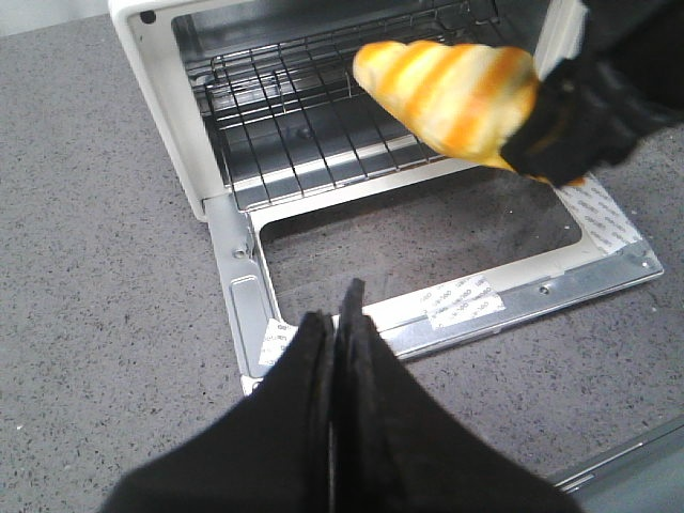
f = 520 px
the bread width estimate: 2.3 in
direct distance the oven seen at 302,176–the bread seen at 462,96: 6.0 in
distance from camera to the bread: 11.5 in
